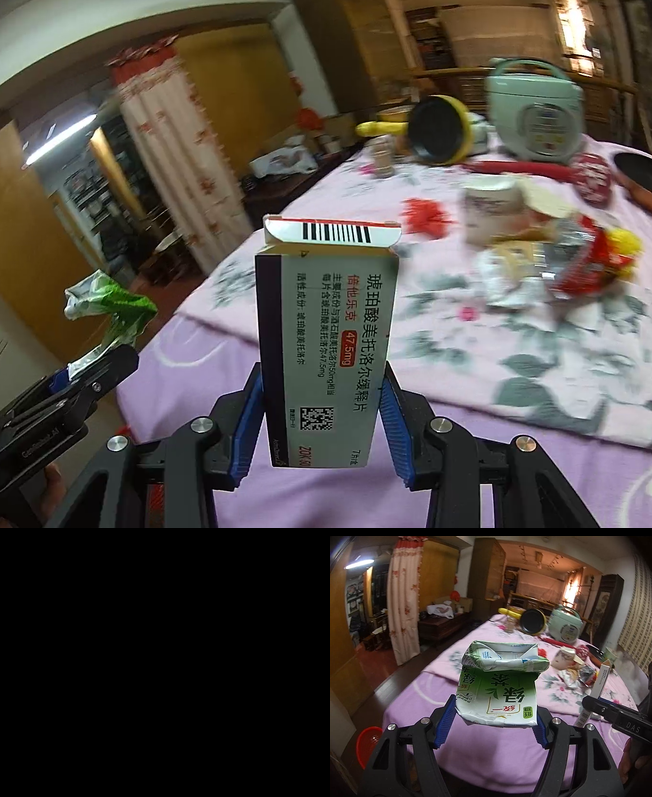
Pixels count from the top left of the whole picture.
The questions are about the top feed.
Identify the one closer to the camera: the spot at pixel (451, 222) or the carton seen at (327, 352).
carton seen at (327, 352)

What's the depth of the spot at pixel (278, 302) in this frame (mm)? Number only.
89

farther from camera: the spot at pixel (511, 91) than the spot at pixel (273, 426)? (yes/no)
Yes.

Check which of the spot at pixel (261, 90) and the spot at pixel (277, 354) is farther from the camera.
spot at pixel (261, 90)

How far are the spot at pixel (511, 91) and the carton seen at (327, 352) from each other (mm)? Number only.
584

